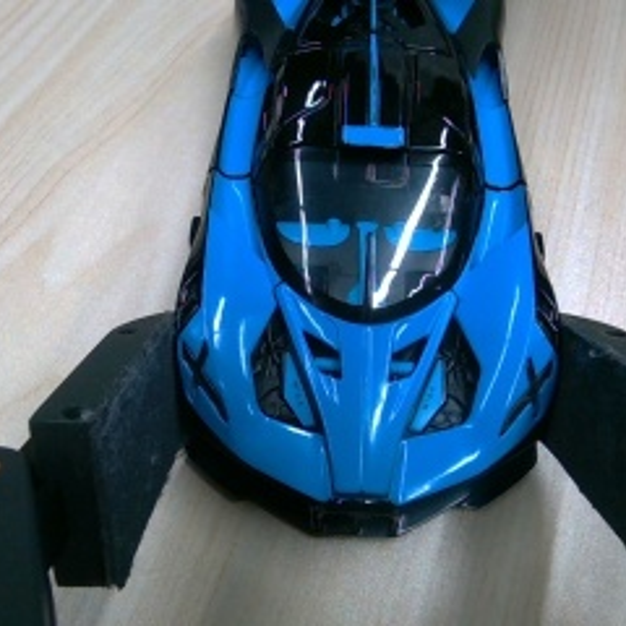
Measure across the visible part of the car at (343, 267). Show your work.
Real size ≈ 5.8 cm
Edges: (186, 267), (543, 267)
Apparent size = 543 - 186 = 357 px
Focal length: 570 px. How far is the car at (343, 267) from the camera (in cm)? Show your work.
Distance = focal length × real size / apparent size = 570 × 5.8 / 357 = 9.3 cm
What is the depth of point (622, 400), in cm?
7.4
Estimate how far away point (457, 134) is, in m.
0.10
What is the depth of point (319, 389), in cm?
8.4
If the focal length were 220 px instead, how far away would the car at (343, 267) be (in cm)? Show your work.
Distance = focal length × real size / apparent size = 220 × 5.8 / 357 = 3.6 cm
